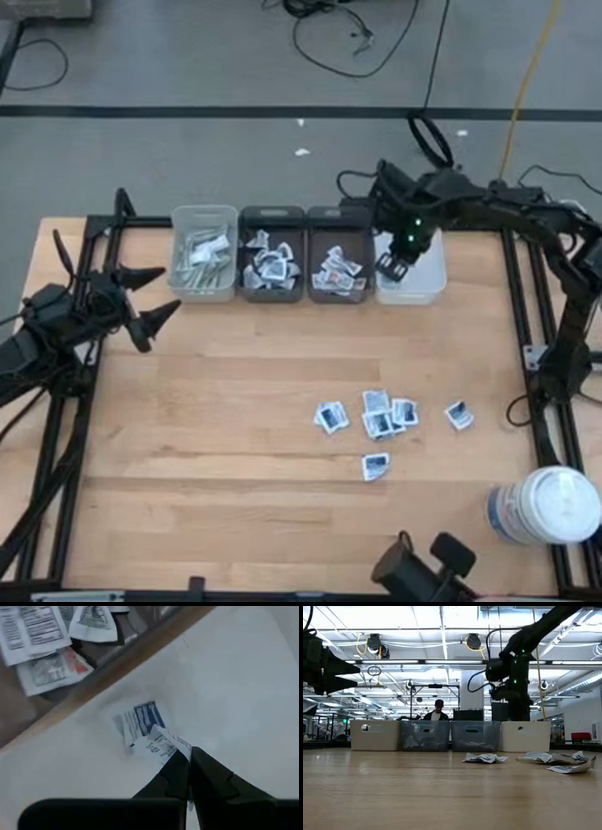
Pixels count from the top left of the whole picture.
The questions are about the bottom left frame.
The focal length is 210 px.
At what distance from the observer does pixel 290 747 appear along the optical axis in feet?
0.526

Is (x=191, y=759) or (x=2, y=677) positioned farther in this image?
(x=2, y=677)

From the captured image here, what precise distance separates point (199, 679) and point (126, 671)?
55mm

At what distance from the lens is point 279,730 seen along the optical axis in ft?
0.519

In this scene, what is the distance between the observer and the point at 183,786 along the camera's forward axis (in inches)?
2.51

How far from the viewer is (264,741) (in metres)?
0.161

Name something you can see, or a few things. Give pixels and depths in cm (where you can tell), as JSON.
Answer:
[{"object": "blue-printed sachet", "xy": [140, 723], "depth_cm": 15.9}, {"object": "white sachet", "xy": [167, 741]}]

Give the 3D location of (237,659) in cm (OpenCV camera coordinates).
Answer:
(6.5, -4.4, 15.0)

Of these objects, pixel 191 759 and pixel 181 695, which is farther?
pixel 181 695

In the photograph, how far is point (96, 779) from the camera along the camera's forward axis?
17.4 cm

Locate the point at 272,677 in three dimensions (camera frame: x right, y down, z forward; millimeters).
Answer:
(93, -31, 151)

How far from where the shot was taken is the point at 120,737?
0.165 meters

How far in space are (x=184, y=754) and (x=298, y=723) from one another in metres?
0.121

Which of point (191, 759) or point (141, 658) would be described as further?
point (141, 658)

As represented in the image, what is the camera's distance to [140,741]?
0.529 feet

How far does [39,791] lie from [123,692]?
0.362ft

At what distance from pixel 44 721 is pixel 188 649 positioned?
12.5 centimetres

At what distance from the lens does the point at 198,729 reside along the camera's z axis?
0.536ft
